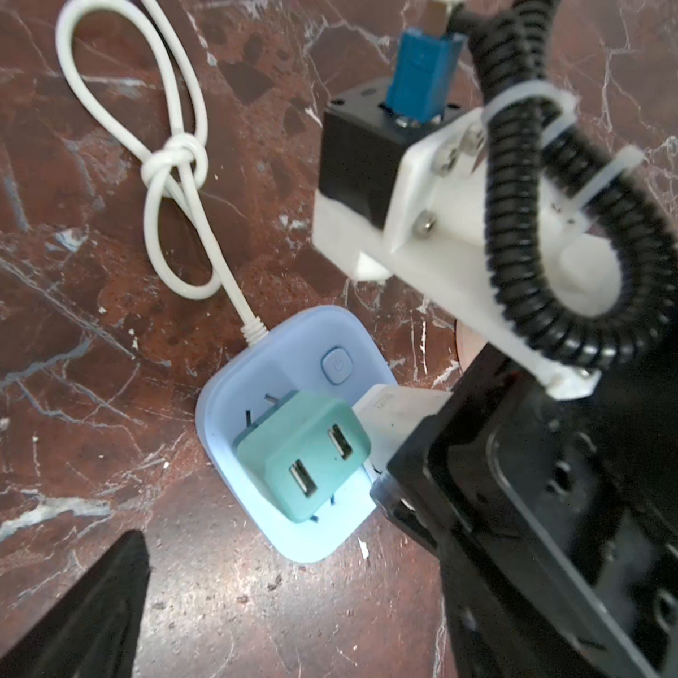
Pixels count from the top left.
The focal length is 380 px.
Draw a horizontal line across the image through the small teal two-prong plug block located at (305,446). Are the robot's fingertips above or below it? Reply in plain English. In the image, the robot's fingertips are below the small teal two-prong plug block located at (305,446).
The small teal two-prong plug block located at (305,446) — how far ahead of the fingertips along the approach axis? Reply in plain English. The small teal two-prong plug block located at (305,446) lies ahead of the gripper tips, along the gripper axis, by 4.1 centimetres.
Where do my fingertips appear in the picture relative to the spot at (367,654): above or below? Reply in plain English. In the picture, the fingertips are above the spot at (367,654).
